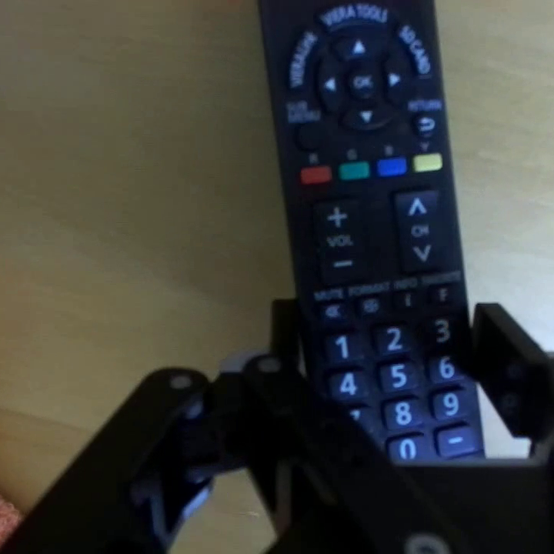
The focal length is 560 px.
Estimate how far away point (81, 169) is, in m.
0.187
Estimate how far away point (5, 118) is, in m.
0.183
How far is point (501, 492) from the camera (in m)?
0.090
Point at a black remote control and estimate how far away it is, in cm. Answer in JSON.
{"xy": [353, 52], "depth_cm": 14.5}
